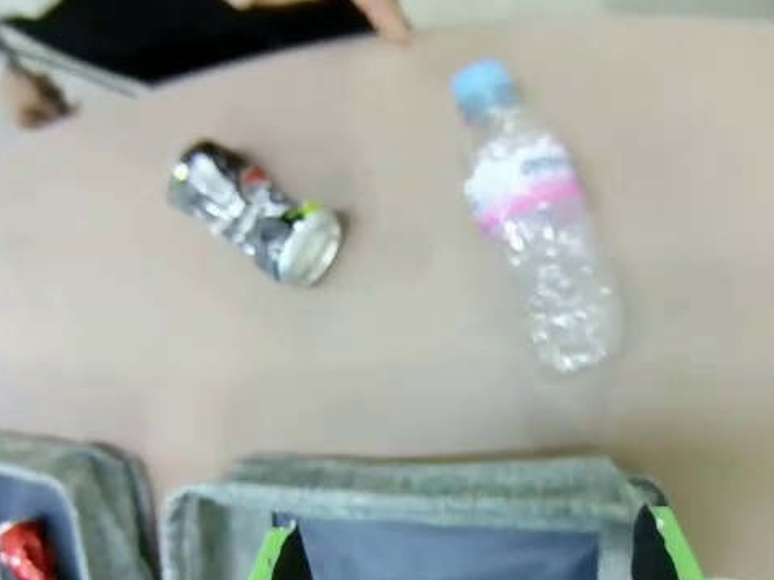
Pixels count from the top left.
Query: Where would you grab the red can at pixel (23, 551), its left or right side, to pull it in toward the middle of the image?
A. left B. right
Result: B.
Query: If the frame were rotated by two half-turns, where would the crushed dark can at pixel (293, 238) sit relative to the bottle at pixel (526, 199), right or left?
A. right B. left
Result: B.
Query: Printing this photo line by line beginning at the top, would the bottle at pixel (526, 199) start printing later than the red can at pixel (23, 551)?
A. yes B. no
Result: B.
Query: Two claims: the red can at pixel (23, 551) is to the left of the bottle at pixel (526, 199), or the red can at pixel (23, 551) is to the right of the bottle at pixel (526, 199), from the camera's view. Which direction appears in the true claim: left or right?
A. right B. left
Result: B.
